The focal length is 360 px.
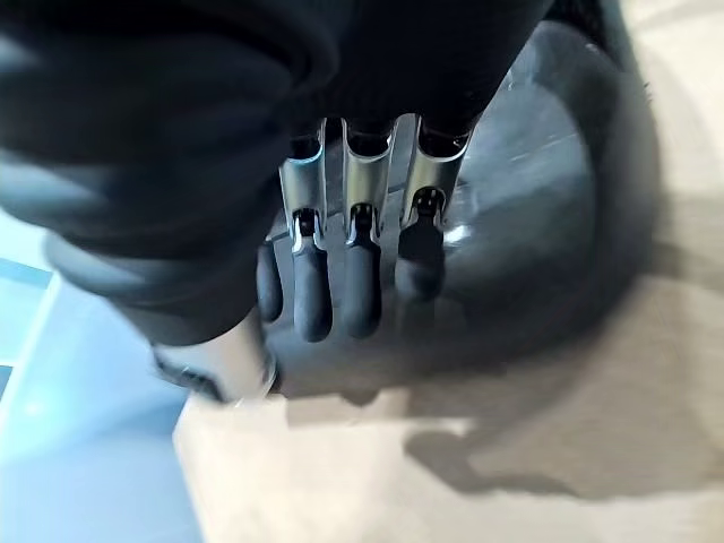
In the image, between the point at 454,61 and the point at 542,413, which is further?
the point at 542,413

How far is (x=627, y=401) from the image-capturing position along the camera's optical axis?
4.56 inches

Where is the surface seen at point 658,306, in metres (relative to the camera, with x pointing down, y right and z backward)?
(0.005, 0.101, -0.116)

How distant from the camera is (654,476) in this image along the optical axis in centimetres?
10.7

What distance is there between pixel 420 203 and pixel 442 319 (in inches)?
2.12

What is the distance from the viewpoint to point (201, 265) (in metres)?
0.067

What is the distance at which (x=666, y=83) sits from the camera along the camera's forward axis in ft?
0.404

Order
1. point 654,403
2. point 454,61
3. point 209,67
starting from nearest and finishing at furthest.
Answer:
point 209,67, point 454,61, point 654,403

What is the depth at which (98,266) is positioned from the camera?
61mm

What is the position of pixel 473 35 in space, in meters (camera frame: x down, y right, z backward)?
(-0.044, 0.022, -0.062)

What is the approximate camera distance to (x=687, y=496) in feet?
0.332

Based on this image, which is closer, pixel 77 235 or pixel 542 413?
pixel 77 235

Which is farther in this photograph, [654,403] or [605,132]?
[605,132]

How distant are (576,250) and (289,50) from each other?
0.410 ft

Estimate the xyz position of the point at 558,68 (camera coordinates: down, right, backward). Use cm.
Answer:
(-8.6, 8.3, -14.1)

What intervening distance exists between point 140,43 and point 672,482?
6.22 inches

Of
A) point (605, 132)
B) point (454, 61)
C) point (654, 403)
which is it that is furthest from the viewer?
point (605, 132)

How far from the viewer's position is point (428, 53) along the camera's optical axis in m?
0.065

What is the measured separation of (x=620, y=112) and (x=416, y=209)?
82 mm

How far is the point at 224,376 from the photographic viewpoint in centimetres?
11.3

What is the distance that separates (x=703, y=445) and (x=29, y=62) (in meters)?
0.166

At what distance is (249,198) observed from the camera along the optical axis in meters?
0.064

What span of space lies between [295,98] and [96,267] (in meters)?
0.046
